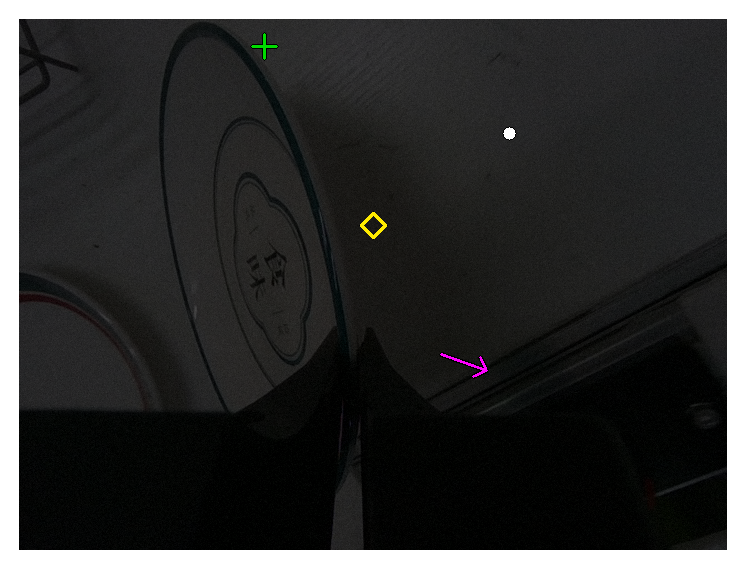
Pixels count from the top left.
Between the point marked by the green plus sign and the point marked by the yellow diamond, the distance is 11cm.
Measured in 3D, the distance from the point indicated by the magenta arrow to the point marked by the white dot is 12cm.
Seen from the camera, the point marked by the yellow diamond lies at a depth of 23cm.
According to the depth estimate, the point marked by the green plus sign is 22cm from the camera.
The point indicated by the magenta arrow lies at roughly 24cm from the camera.
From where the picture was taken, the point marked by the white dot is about 21cm away.
